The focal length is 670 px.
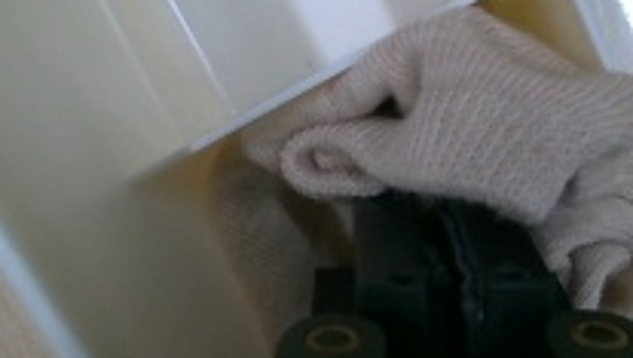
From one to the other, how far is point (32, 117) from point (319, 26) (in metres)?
0.066

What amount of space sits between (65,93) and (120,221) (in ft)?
0.062

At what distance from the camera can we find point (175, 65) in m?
0.137

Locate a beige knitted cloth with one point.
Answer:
(484,130)

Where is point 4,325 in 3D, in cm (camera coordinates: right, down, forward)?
(-6.8, 3.2, 15.1)

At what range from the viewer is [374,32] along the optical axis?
132 mm

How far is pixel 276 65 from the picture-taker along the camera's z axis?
135 mm

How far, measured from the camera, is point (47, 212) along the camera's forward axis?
0.074 m

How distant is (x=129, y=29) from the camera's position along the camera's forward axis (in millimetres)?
130

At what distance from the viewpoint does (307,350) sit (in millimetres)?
67

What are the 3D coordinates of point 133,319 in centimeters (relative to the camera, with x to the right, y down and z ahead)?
(-2.2, 1.7, 8.0)

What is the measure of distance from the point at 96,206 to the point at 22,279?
20 millimetres

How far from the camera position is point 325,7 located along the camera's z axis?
5.18 inches

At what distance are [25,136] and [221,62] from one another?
6.3 cm

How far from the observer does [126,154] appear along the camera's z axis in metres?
0.102
